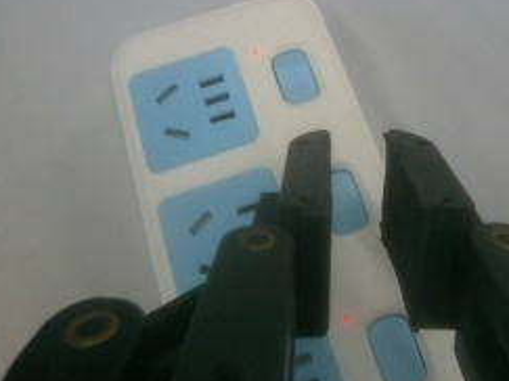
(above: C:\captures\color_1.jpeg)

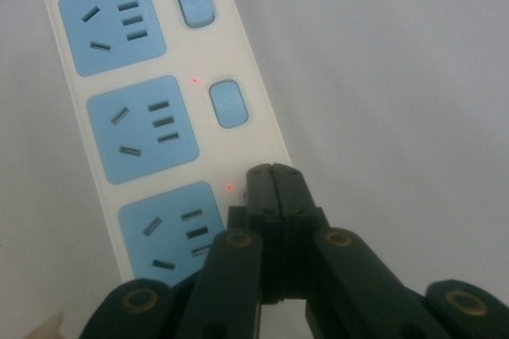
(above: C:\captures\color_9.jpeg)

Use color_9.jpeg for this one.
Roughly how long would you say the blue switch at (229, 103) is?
19 mm

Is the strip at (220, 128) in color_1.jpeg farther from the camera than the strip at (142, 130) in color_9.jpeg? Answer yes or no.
yes

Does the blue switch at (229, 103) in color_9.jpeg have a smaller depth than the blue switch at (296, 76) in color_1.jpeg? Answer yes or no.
yes

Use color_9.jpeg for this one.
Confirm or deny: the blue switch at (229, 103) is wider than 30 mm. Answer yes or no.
no

